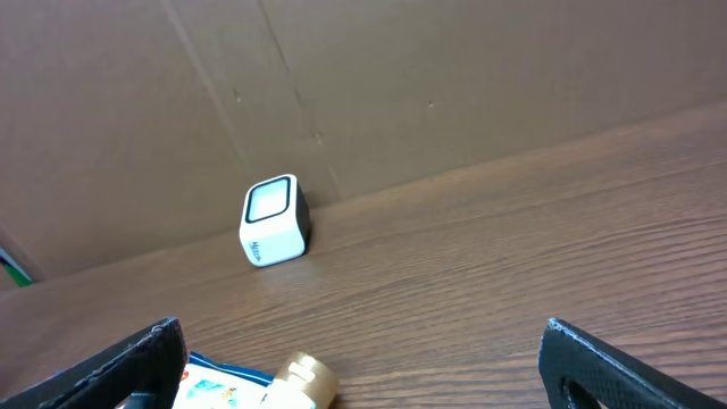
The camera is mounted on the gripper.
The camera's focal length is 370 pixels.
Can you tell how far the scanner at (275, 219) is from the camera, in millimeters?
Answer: 523 mm
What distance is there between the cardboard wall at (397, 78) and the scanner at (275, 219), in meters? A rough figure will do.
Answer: 0.28 m
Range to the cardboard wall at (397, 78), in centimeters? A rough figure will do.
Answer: 56 cm
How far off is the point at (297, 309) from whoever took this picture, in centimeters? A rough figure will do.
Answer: 43 cm
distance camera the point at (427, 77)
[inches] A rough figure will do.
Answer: 22 in
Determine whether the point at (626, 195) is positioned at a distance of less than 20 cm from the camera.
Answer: no
